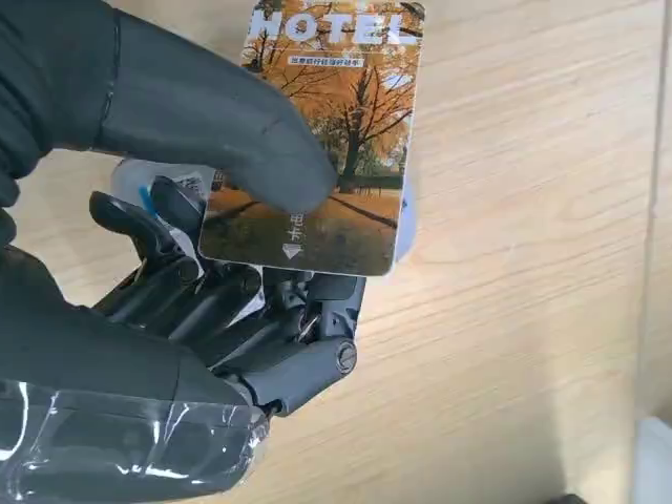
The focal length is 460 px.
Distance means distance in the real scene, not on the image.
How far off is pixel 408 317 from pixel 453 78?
0.142 metres

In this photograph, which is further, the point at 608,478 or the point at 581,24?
the point at 608,478

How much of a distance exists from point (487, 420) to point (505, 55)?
0.845 feet

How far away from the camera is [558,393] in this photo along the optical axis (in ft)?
1.129

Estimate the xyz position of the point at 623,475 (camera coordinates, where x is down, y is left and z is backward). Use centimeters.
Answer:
(19.6, -25.2, -40.0)

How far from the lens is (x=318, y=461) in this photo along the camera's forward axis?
0.313 m

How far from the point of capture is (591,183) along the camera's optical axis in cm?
28.5

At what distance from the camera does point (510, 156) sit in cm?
26.0

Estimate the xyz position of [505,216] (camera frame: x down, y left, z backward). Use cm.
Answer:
(-2.1, -10.2, -27.7)

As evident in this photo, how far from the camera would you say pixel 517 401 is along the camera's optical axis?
0.343 m

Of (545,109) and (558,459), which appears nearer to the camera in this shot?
(545,109)

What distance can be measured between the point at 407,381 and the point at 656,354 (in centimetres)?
20.1

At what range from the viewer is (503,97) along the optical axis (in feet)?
0.793

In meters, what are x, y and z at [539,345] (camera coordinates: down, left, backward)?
(0.067, -0.145, -0.326)

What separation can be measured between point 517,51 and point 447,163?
0.212 feet

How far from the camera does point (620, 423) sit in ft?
1.219

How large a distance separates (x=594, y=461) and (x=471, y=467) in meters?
0.107

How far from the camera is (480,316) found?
305mm

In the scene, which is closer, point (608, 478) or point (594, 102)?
point (594, 102)

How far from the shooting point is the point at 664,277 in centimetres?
32.6

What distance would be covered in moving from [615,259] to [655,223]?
3.8 centimetres
